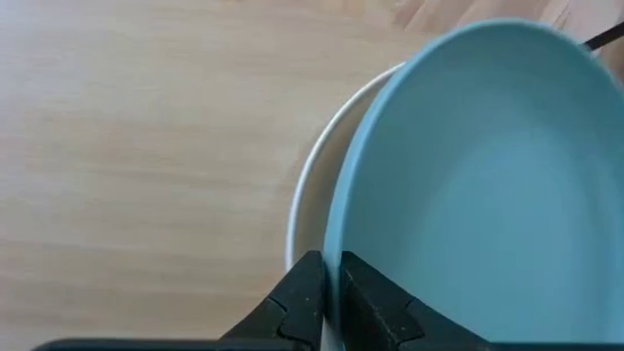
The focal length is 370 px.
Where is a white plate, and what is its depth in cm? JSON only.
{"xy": [306, 212], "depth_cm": 15.9}
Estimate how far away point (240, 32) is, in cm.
16.0
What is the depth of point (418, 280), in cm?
13.9
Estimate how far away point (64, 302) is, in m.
0.14
